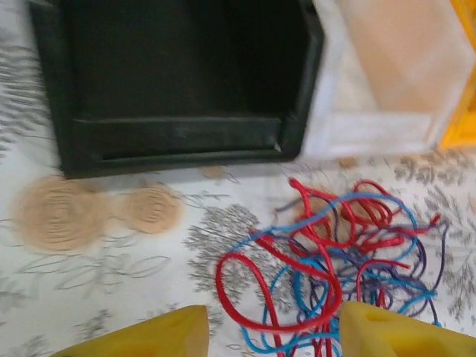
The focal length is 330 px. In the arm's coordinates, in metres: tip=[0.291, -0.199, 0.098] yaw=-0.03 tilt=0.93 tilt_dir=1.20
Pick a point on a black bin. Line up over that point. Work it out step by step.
Black bin: pixel (159, 83)
Where the gripper would land: (205, 327)
Gap right in the image ≈ -0.039 m
Gap up in the image ≈ 0.139 m
Image right, in the arm's axes = (cos(yaw), sin(yaw)) = (cos(-0.03), sin(-0.03)) = (1.000, -0.030)
Image up, in the arm's axes = (-sin(yaw), cos(yaw)) = (0.030, 1.000)
Move = gap right × image right + gap up × image up = -0.039 × (1.000, -0.030) + 0.139 × (0.030, 1.000) = (-0.035, 0.140) m
Goal = tip + move = (0.291, -0.199) + (-0.035, 0.140) = (0.256, -0.059) m
Distance to move = √((-0.035)² + 0.140²) = 0.144 m
Already lined up (within 0.02 m)? 0.144 ≥ 0.02, so no
